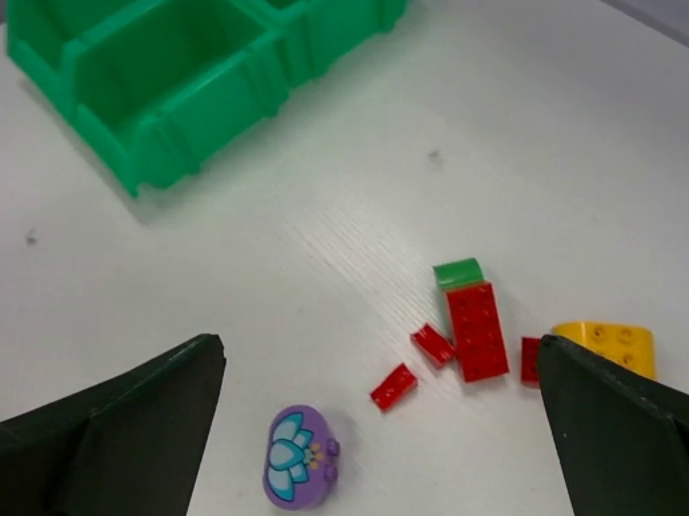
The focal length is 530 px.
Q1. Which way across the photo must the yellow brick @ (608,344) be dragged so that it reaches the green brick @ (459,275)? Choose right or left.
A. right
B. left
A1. B

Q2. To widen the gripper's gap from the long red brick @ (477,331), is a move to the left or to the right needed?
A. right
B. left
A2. B

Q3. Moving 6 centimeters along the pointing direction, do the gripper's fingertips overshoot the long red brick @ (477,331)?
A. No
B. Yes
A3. A

